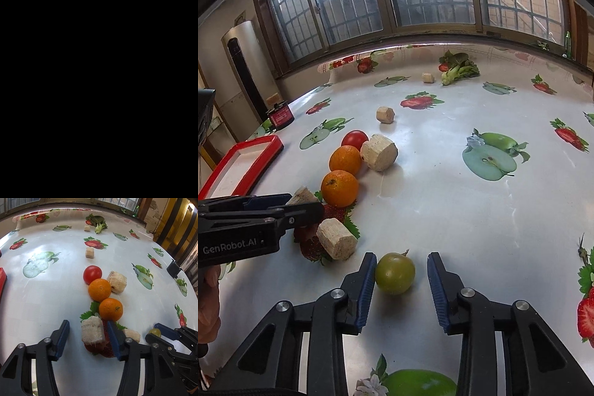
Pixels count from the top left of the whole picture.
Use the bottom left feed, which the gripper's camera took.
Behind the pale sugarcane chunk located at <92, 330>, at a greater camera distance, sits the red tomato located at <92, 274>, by 0.05 m.
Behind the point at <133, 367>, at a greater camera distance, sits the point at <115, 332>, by 0.05 m.
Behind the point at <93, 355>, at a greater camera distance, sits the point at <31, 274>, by 0.04 m.
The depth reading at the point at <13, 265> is 0.14 m.
